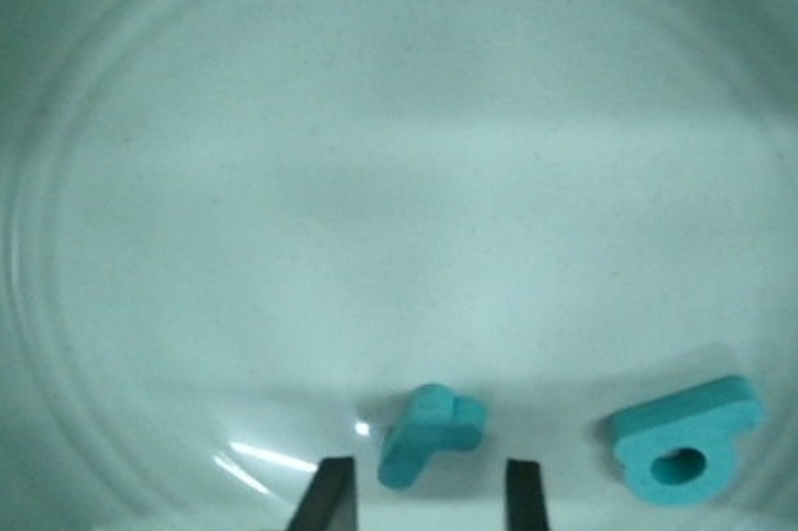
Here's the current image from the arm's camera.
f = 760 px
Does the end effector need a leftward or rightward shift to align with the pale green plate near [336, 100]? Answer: left
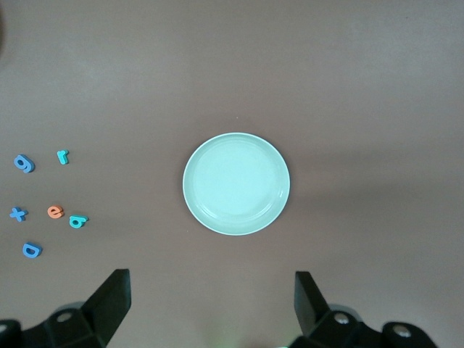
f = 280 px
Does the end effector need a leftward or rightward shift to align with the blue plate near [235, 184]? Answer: right
